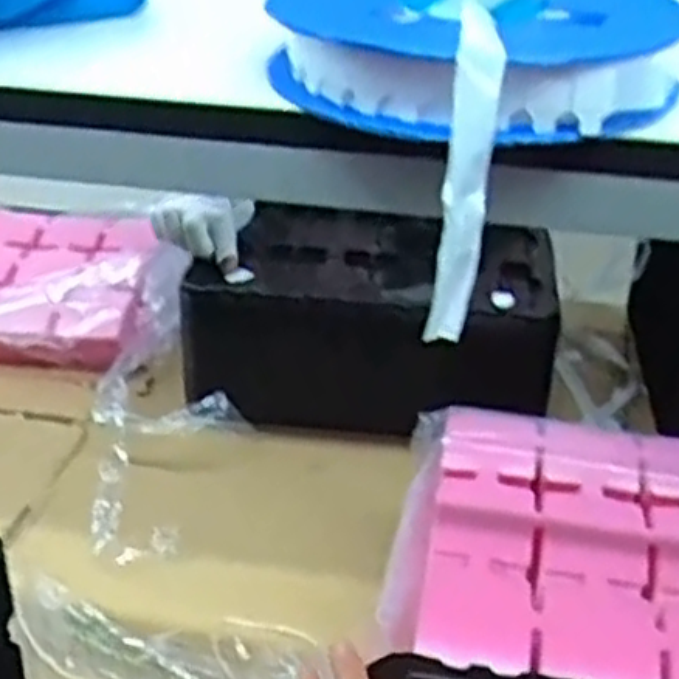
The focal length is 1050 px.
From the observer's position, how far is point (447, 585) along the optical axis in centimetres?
73.7

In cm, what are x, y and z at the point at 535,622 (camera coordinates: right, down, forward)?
(13.2, 19.0, 70.6)

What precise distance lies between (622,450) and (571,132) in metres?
0.450

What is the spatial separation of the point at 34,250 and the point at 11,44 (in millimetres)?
635

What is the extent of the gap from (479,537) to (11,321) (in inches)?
23.69

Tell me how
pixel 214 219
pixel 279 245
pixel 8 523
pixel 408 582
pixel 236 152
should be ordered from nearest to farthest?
pixel 236 152, pixel 408 582, pixel 8 523, pixel 214 219, pixel 279 245

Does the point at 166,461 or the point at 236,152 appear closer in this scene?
the point at 236,152

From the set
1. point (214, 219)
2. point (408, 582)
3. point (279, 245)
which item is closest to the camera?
point (408, 582)

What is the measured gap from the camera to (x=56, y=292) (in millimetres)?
1170

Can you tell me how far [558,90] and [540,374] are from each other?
612mm

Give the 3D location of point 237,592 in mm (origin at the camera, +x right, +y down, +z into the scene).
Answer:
(-83, 208, 853)

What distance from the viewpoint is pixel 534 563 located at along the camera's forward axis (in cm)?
74.7

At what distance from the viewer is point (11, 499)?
955mm

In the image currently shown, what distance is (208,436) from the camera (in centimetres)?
100.7

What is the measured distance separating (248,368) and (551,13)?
567mm

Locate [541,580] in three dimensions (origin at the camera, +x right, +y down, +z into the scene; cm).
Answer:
(14.2, 16.9, 73.9)

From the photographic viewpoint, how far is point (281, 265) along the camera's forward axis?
1138 millimetres

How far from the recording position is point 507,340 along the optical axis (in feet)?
3.144

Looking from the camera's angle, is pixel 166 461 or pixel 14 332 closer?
pixel 166 461

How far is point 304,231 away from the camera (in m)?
1.099

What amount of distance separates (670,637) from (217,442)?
470mm

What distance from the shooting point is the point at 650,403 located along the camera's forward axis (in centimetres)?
108.2
